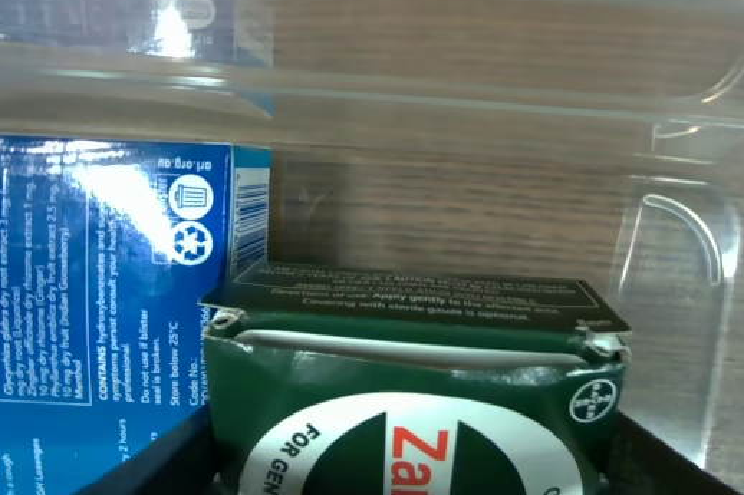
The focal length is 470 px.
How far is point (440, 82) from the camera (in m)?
0.125
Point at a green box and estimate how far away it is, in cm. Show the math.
Location: (417, 388)
Edges: (208, 378), (622, 378)
Apparent span = 622 − 208 = 414 px
True span ≈ 6.1 cm
Distance = focal length × true span ÷ apparent span = 470 × 6.1 ÷ 414 = 6.9 cm
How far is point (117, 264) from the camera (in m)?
0.095
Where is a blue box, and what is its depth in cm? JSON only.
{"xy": [96, 309], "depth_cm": 9.6}
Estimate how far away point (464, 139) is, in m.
0.126
